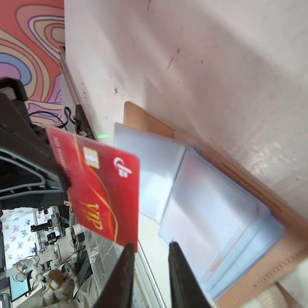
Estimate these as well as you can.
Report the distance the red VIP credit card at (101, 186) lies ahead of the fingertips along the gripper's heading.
roughly 1.8 centimetres

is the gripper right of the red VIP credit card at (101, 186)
yes

